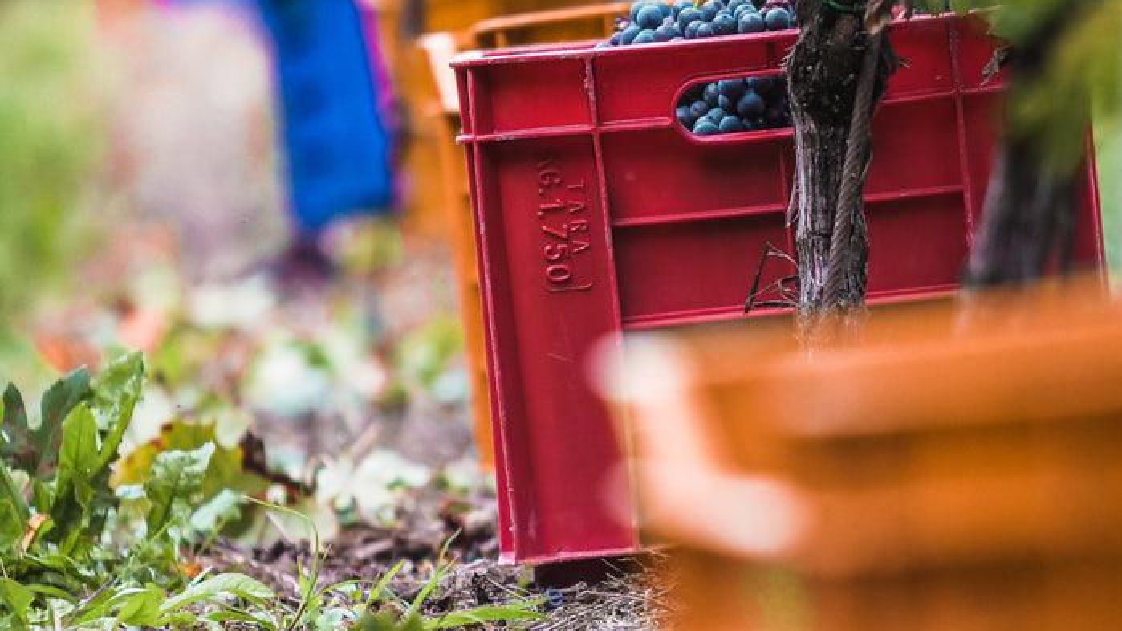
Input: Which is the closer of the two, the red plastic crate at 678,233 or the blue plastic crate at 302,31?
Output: That would be the red plastic crate.
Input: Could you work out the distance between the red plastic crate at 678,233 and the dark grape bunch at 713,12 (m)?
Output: approx 0.13 m
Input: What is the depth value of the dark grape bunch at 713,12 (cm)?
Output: That's 183 cm.
